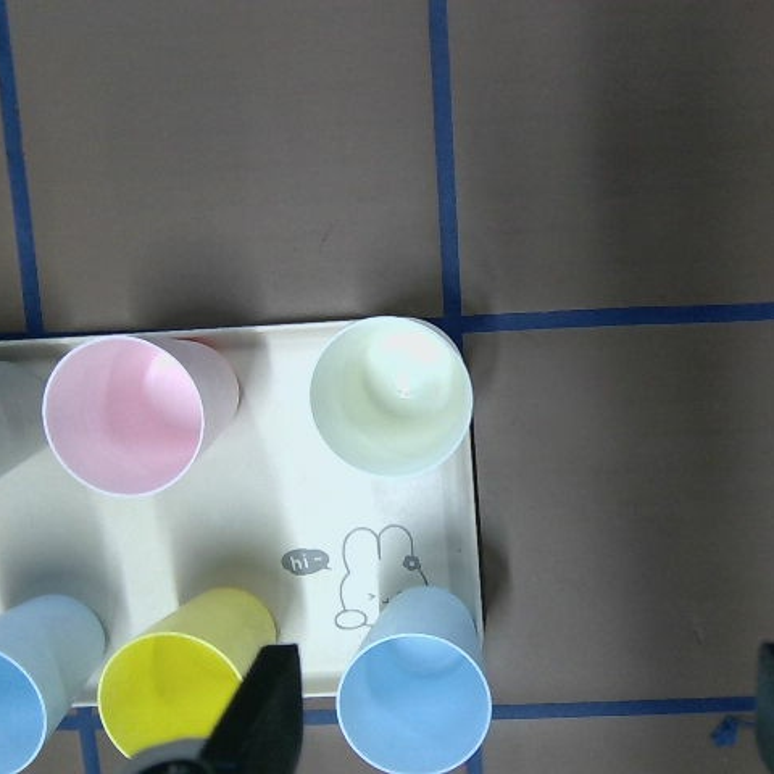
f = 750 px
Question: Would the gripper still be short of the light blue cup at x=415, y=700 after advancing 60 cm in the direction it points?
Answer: nope

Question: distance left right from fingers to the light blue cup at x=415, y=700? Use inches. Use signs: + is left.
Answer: 2.0

